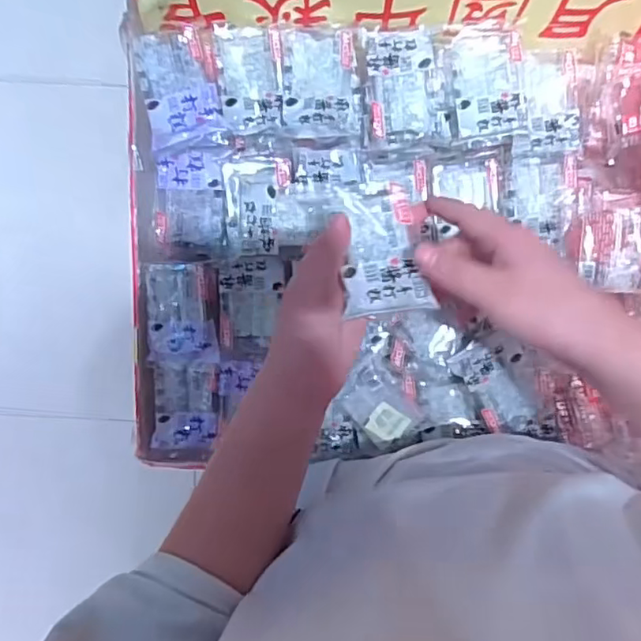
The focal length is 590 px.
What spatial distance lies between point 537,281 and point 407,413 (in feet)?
0.737

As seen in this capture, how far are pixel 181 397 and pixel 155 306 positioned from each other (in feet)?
0.311

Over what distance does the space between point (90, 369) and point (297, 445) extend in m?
1.766

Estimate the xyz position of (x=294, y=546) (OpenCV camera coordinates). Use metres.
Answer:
(-0.018, 0.153, 0.396)

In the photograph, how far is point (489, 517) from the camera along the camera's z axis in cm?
33.9

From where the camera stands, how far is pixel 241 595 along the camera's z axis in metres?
0.373

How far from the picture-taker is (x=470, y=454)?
45.9 cm

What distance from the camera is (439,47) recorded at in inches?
19.82

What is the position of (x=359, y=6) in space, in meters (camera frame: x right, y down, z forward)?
(0.034, -0.276, 0.514)

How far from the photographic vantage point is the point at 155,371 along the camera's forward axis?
0.572m

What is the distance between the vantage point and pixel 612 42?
1.721ft

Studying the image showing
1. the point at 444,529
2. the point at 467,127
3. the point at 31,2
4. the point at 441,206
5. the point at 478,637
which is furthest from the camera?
the point at 31,2

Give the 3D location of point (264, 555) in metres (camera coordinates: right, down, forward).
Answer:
(-0.038, 0.158, 0.394)

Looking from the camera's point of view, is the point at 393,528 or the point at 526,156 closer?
the point at 393,528

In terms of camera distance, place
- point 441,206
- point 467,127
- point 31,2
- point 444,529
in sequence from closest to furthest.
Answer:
1. point 444,529
2. point 441,206
3. point 467,127
4. point 31,2

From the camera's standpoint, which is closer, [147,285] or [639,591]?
[639,591]

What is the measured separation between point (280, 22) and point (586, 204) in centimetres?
32.2

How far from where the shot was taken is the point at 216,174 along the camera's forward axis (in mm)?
543

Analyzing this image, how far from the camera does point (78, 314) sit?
1.961 m

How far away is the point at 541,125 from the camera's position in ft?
1.720

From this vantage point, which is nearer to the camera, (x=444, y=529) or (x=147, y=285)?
(x=444, y=529)

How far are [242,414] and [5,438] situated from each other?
5.624 ft

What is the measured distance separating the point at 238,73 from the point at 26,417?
168.5cm
